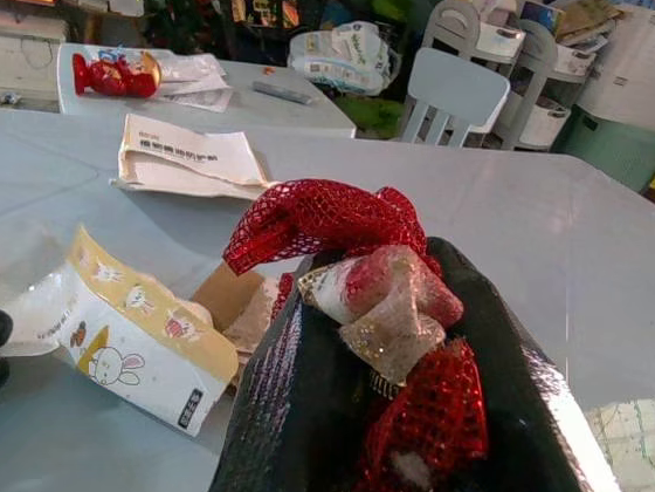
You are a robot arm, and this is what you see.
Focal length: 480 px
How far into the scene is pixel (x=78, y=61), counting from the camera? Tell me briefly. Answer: Approximately 104.0 centimetres.
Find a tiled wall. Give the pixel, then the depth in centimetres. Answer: I don't see any tiled wall in this image.
